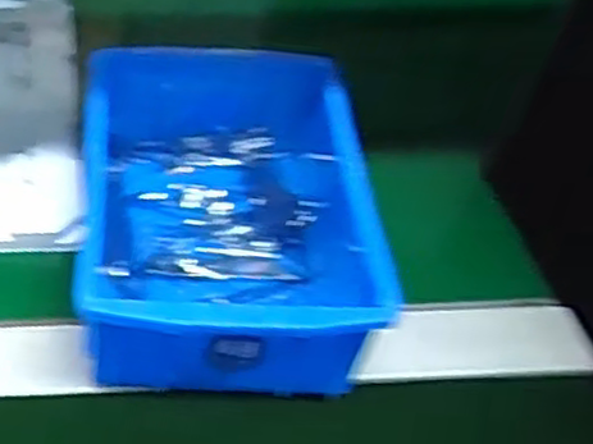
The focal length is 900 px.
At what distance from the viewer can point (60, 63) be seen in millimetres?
567

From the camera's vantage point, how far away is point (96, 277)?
17.70 inches

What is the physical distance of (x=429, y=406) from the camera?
1.523ft

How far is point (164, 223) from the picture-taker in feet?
1.583

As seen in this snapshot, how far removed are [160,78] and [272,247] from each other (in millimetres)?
125

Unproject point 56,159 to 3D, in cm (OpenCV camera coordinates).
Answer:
(-13.6, -3.8, 50.8)

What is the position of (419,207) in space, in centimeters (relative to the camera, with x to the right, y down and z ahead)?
(7.2, -0.7, 60.7)

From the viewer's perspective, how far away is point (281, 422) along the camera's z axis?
473 millimetres

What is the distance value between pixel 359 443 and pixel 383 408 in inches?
0.84

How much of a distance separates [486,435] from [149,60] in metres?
0.270

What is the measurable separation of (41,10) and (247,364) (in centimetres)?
32.5

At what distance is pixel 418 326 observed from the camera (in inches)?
19.12

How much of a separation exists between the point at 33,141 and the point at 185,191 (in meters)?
0.097

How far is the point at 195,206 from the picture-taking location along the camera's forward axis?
496 mm

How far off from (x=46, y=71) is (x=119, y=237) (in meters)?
0.154

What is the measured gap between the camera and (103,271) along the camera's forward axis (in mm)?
452

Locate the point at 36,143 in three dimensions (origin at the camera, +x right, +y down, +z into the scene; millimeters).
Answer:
(-151, -48, 516)

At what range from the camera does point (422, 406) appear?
0.464m
